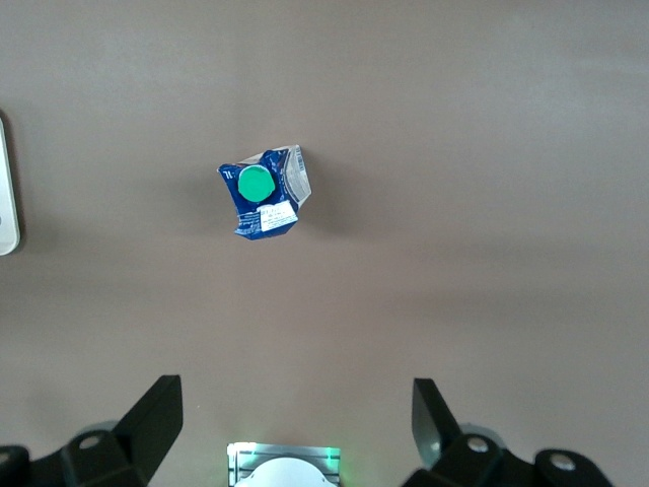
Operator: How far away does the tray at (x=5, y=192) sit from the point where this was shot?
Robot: Roughly 21.7 in from the viewpoint.
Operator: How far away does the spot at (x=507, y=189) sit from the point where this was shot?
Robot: Roughly 21.9 in from the viewpoint.
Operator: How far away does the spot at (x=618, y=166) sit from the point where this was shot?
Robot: Roughly 21.5 in from the viewpoint.
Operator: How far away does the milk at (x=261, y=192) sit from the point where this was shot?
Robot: Roughly 14.3 in from the viewpoint.
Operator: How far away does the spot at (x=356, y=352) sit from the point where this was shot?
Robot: Roughly 24.7 in from the viewpoint.
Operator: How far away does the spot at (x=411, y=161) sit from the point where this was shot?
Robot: Roughly 21.6 in from the viewpoint.
